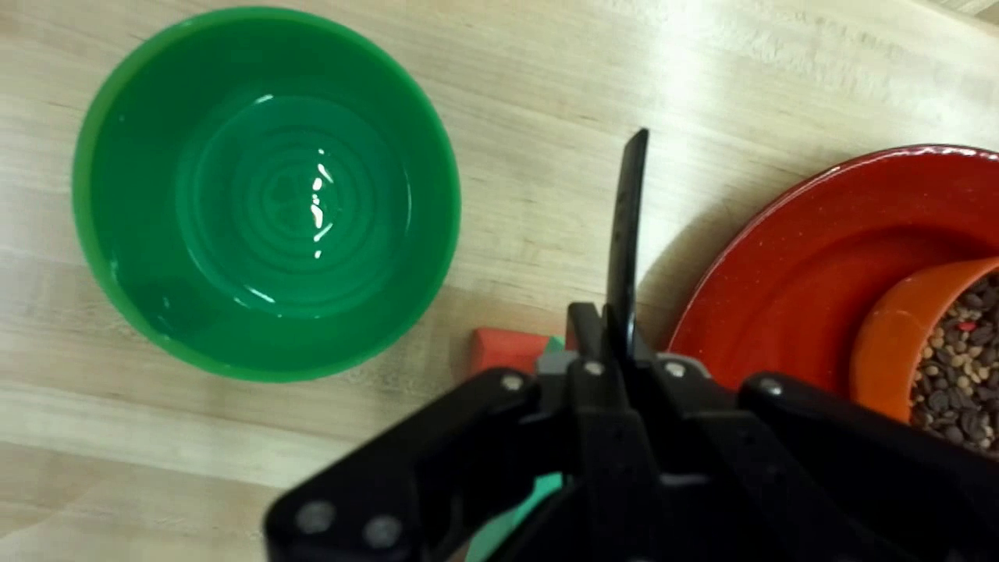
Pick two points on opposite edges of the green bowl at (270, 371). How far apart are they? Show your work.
Actual size ≈ 12.1 cm
Opposite edges: (72, 194), (460, 194)
Size in pixels = 460 - 72 = 388 px
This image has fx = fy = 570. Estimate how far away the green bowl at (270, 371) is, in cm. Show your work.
Distance from the camera = focal length · actual size / size in pixels = 570 · 12.1 / 388 = 17.8 cm
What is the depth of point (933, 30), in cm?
26.7
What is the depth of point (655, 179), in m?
0.261
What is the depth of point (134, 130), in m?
0.190
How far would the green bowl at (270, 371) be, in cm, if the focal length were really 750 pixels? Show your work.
Distance from the camera = focal length · actual size / size in pixels = 750 · 12.1 / 388 = 23.4 cm
